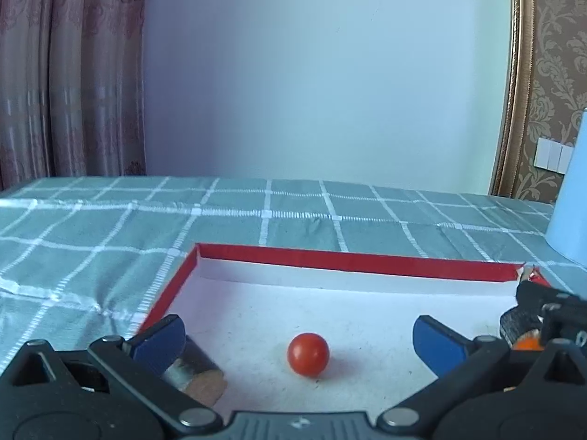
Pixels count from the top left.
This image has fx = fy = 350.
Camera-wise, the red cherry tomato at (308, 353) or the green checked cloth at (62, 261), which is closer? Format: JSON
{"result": "red cherry tomato"}
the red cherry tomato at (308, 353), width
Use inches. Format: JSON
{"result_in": 1.0}
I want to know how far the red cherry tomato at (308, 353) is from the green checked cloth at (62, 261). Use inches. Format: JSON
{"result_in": 10.6}
